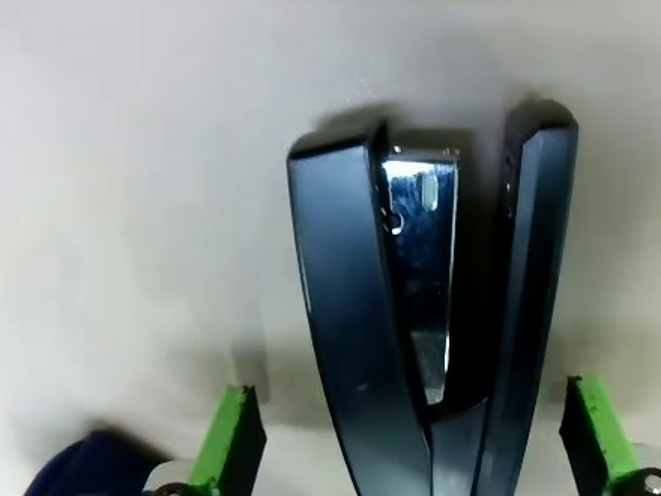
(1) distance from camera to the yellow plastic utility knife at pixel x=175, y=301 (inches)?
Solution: not in this picture
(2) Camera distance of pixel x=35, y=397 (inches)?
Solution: 6.7 inches
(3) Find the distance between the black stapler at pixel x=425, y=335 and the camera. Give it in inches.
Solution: 4.5 inches
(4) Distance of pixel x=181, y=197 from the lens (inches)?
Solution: 5.3 inches
